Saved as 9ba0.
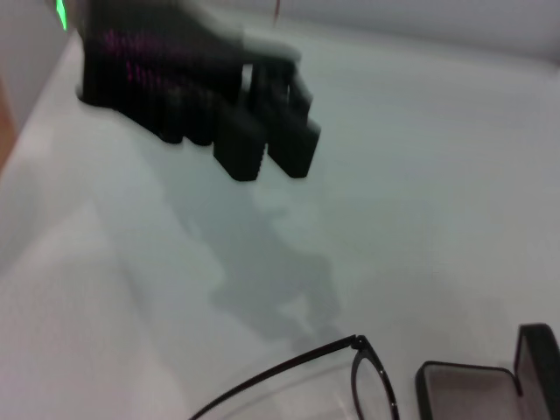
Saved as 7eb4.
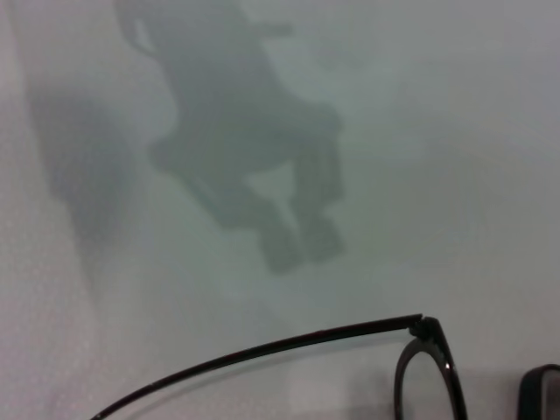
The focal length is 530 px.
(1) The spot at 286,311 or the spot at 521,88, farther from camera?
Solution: The spot at 521,88
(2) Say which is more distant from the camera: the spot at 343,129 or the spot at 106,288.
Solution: The spot at 343,129
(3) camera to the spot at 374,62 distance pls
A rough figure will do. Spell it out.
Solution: Thirty centimetres
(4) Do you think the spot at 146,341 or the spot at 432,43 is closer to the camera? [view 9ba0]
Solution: The spot at 146,341
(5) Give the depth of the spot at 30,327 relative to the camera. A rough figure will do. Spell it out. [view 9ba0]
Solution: Thirty-three centimetres
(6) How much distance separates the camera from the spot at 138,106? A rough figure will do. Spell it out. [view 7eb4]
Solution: Twenty-six centimetres
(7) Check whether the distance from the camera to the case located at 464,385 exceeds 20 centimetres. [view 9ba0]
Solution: Yes
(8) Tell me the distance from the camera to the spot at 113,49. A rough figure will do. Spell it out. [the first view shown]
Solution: Twenty centimetres
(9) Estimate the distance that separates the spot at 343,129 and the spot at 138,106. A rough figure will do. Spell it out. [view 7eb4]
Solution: Eleven centimetres
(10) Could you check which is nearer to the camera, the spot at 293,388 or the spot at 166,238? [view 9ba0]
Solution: The spot at 293,388
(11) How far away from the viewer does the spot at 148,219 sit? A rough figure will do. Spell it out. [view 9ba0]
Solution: Forty centimetres
